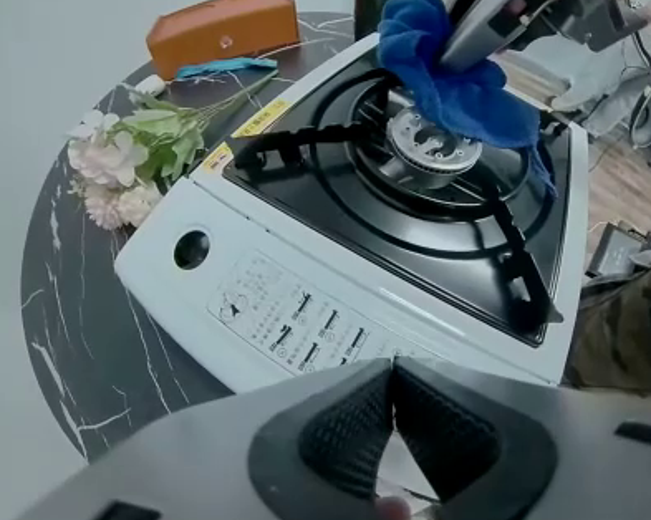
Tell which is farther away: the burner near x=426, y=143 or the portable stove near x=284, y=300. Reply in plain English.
The burner.
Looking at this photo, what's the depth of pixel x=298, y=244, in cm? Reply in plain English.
The camera is 13.2 cm from pixel x=298, y=244.
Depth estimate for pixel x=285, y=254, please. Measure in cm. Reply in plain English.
About 13.1 cm from the camera.
